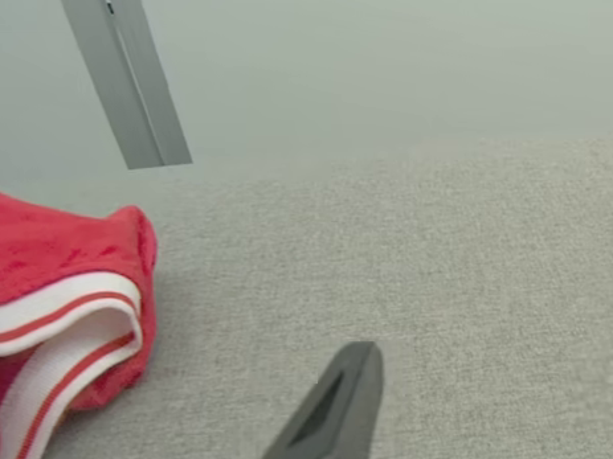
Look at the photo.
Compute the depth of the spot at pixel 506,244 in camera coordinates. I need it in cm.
30.9cm
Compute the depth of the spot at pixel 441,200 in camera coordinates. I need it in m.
0.362m
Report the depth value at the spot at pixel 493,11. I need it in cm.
68.3cm
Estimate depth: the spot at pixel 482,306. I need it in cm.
27.0cm
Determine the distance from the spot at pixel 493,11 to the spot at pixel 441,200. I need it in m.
0.402m
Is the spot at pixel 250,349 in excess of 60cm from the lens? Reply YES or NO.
NO
